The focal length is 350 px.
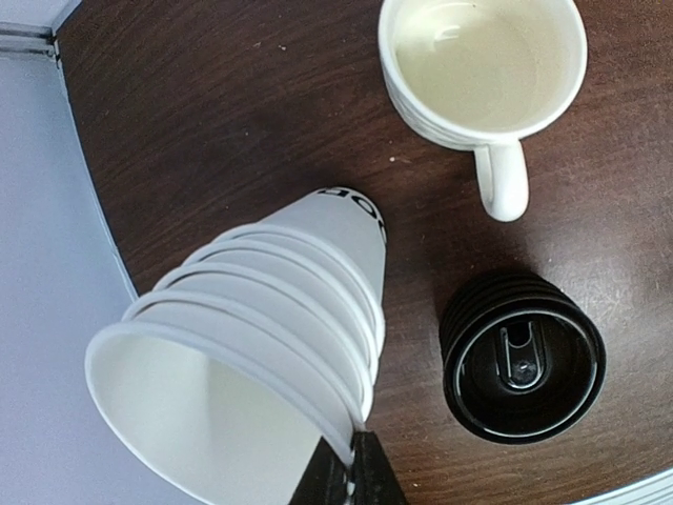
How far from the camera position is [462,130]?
0.131 metres

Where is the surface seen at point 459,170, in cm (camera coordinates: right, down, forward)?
(7.3, -5.9, 21.6)

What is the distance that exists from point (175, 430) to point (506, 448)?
293 mm

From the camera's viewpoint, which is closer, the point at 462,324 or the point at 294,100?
the point at 462,324

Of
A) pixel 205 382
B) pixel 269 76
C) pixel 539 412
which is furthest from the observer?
pixel 269 76

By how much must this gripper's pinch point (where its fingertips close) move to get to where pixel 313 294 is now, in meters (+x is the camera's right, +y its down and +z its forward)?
(-0.011, -0.044, 0.011)

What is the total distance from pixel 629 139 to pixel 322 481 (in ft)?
0.861

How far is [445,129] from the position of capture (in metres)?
0.136

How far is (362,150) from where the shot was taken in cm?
22.6

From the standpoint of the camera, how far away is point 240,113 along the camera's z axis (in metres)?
0.234

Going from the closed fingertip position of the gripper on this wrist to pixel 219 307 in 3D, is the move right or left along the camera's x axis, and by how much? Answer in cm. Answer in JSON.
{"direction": "left", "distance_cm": 3.1}

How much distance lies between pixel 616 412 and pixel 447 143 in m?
0.287

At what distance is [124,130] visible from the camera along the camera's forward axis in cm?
26.1

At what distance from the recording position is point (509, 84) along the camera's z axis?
186mm

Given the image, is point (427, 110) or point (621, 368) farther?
point (621, 368)

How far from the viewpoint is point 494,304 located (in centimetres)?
16.4

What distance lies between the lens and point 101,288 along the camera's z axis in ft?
1.089

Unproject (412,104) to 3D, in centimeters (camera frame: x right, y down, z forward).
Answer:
(2.7, -6.5, 13.4)

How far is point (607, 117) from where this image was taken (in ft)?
0.585

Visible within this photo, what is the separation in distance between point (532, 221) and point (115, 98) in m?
0.360

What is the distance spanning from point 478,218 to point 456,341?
0.092 m

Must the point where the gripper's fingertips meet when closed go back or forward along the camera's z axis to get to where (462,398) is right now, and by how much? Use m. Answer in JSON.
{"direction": "forward", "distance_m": 0.082}

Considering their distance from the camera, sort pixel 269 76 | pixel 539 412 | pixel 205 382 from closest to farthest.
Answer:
pixel 205 382 < pixel 539 412 < pixel 269 76

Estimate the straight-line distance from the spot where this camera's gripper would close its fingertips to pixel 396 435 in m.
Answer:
0.234

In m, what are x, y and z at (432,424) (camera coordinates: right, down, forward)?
(0.077, 0.142, 0.285)

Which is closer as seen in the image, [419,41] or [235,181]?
[419,41]

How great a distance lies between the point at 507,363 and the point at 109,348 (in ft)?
0.609
